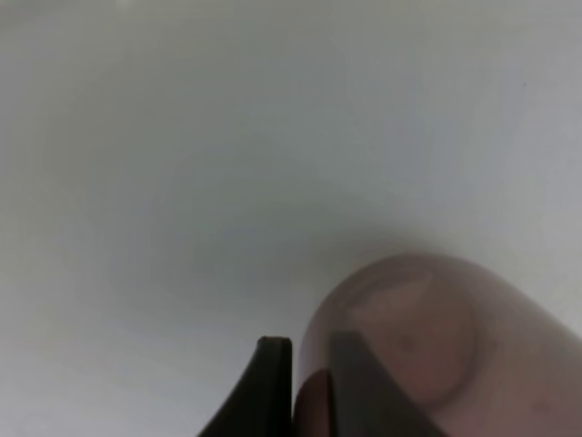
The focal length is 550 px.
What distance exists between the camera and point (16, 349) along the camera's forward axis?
0.167 meters

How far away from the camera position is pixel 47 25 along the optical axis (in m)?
0.155

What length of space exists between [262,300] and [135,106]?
6.8cm

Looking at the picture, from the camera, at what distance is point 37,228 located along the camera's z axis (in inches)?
6.40

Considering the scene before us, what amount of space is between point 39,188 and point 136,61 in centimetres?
4.6

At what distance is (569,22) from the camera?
0.162 metres

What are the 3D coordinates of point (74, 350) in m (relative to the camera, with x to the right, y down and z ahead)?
(-0.065, 0.040, 0.168)

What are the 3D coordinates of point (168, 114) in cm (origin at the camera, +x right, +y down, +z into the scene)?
(-3.5, -2.9, 16.0)

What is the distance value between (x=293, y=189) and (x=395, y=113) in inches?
1.47

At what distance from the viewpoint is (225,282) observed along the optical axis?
167 mm

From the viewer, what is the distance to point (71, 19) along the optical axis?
155 millimetres

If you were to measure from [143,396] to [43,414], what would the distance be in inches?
1.21

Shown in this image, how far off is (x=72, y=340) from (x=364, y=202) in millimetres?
97

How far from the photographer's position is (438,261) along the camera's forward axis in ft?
0.553

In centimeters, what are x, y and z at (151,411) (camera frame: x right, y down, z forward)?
(-4.3, 6.0, 17.1)

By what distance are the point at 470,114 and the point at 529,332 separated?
69mm

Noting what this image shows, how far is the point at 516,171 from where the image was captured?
0.546 ft

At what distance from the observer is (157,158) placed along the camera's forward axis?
0.529ft
